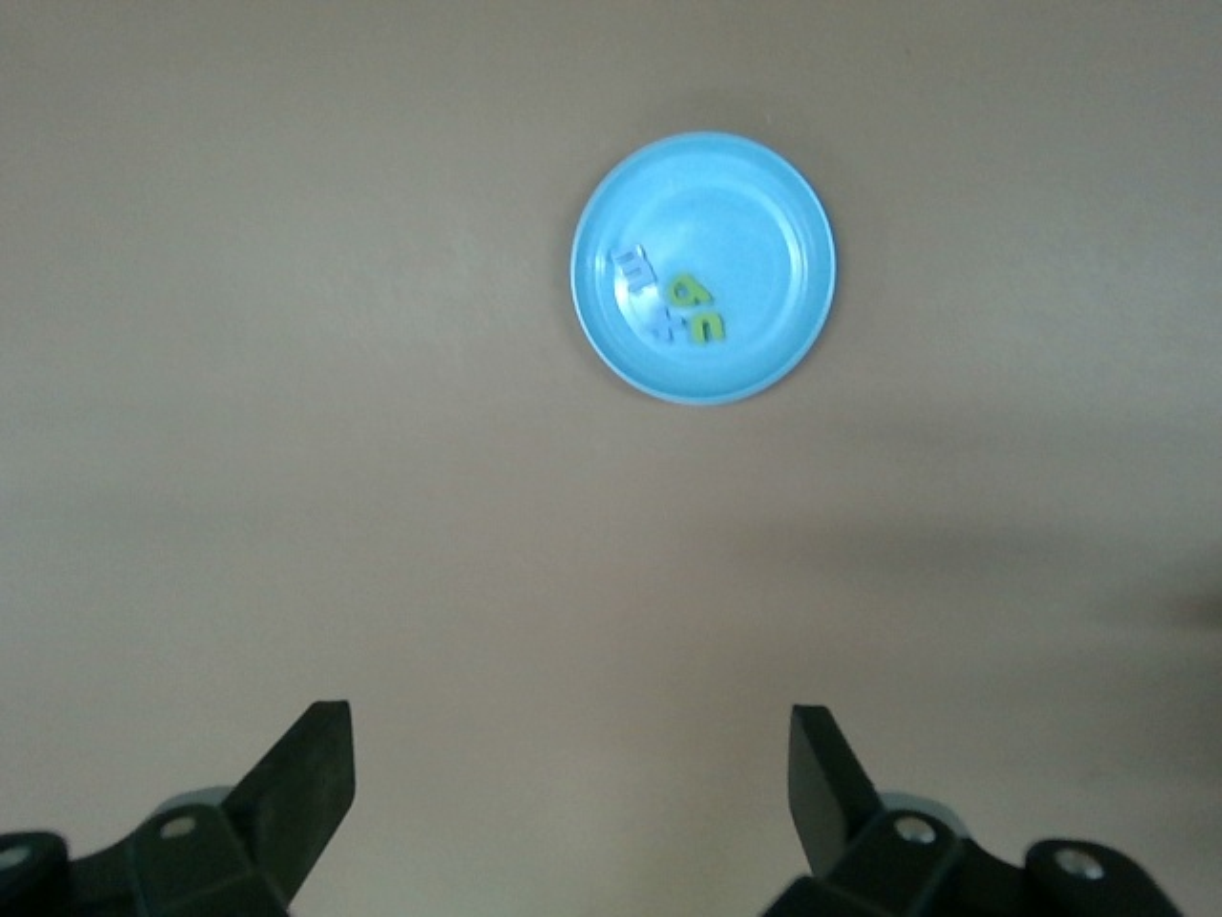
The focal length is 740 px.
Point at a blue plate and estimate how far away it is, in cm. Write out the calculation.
Location: (774, 201)
Edge pixels: (703, 132), (703, 404)
Apparent size = 404 − 132 = 272 px
Real size ≈ 20.2 cm
Depth = focal length × real size / apparent size = 740 × 20.2 / 272 = 55.0 cm
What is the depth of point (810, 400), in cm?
59.2
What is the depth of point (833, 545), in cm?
60.8
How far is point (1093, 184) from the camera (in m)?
0.55
